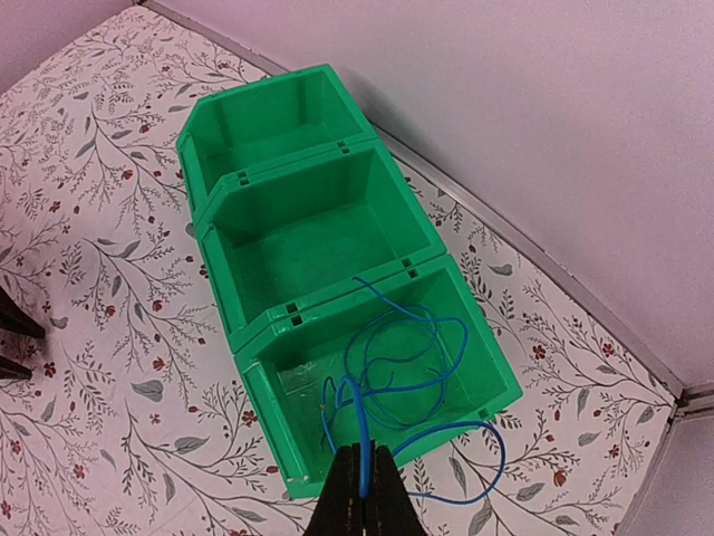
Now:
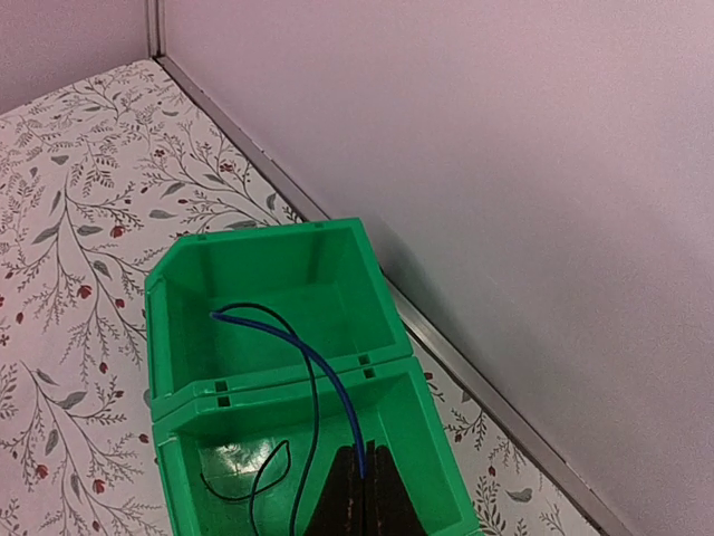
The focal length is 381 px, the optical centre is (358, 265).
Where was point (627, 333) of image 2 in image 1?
[545, 105]
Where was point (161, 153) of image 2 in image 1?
[167, 68]
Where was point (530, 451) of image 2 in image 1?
[507, 238]
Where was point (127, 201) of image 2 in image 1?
[148, 107]
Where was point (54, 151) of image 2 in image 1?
[74, 92]
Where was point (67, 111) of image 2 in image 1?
[75, 62]
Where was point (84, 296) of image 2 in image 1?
[127, 178]
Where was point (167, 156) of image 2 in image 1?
[173, 69]
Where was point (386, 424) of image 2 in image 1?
[375, 212]
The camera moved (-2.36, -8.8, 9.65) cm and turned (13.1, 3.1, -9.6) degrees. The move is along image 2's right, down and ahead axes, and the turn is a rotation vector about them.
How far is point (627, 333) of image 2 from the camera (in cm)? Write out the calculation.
In image 1: (545, 105)
Lens distortion: too large to triangulate
Depth by eye ≈ 21.1 cm
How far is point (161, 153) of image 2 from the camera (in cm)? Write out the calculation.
In image 1: (167, 68)
Lens distortion: too large to triangulate
Depth by eye ≈ 41.1 cm
